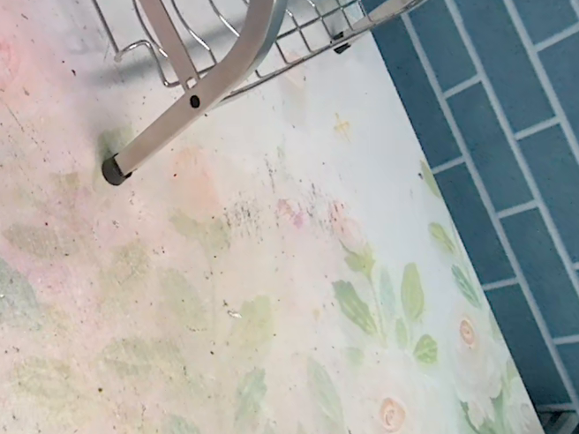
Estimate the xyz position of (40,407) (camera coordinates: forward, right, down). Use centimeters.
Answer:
(26.2, -11.6, 8.7)

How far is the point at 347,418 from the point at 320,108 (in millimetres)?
233

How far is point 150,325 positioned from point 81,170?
0.301ft

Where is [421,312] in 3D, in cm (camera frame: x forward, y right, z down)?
(55.6, 9.6, 7.5)

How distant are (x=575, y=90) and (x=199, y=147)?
1.240ft

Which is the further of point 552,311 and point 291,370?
point 552,311

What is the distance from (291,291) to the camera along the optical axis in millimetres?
437

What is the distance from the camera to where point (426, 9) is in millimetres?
687

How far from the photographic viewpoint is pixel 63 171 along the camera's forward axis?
1.023 feet

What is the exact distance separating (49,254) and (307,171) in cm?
24.6

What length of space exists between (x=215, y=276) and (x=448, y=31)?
409 millimetres

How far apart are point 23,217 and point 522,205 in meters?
0.526

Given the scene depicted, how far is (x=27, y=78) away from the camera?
1.018ft

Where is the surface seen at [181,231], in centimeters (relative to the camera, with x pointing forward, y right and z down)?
(37.0, -6.7, 0.9)

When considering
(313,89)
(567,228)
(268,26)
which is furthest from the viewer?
(567,228)

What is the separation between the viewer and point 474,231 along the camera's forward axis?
2.343ft

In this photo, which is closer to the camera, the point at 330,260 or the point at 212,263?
the point at 212,263

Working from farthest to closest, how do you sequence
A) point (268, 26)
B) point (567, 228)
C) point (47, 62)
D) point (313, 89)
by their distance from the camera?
point (567, 228)
point (313, 89)
point (47, 62)
point (268, 26)

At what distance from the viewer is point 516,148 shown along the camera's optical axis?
26.74 inches

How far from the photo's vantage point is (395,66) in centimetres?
71.6

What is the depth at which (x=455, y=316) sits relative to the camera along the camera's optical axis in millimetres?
599

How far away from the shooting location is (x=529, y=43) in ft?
2.145

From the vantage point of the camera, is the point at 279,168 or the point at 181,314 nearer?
the point at 181,314
